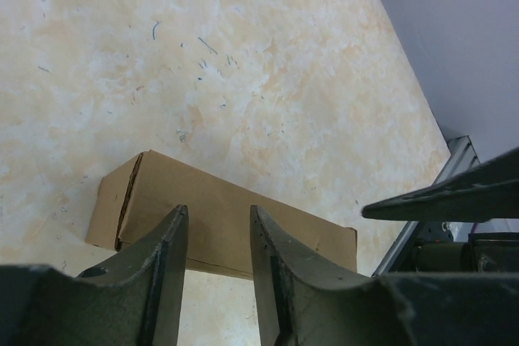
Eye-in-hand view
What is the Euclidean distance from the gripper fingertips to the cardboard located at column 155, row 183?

approximately 36 mm

